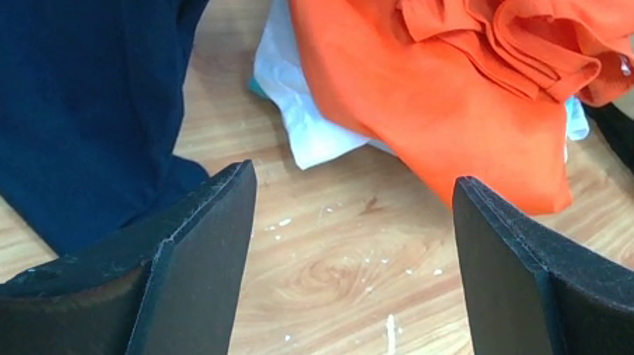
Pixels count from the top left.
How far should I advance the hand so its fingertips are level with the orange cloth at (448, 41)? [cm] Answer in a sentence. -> Measured along the approach axis, the fingertips are short of the orange cloth by 21.1 cm.
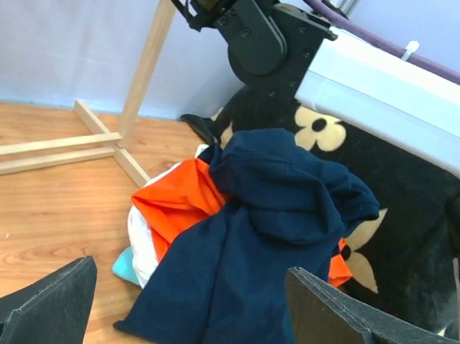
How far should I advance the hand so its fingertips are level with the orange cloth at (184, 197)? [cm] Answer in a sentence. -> Measured along the approach axis, the fingertips are short of the orange cloth at (184, 197) by 21.3 cm.
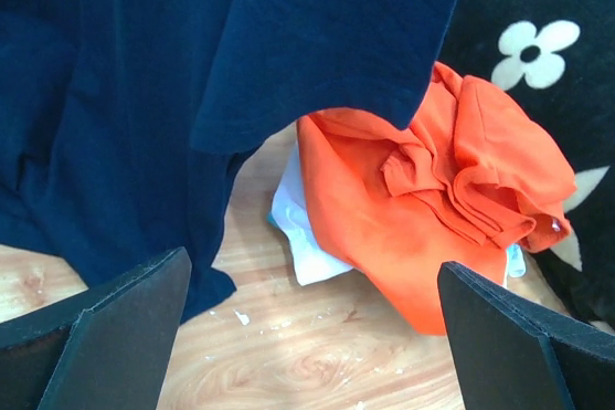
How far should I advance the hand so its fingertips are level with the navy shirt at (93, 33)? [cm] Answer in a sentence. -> Measured along the approach axis, the fingertips are short of the navy shirt by 24.2 cm.
